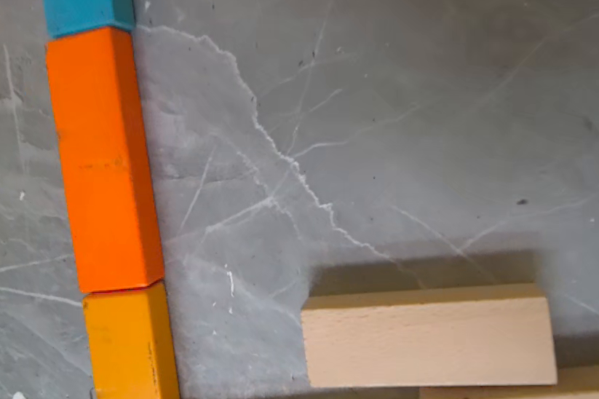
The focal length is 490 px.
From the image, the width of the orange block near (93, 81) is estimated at 0.033 metres.
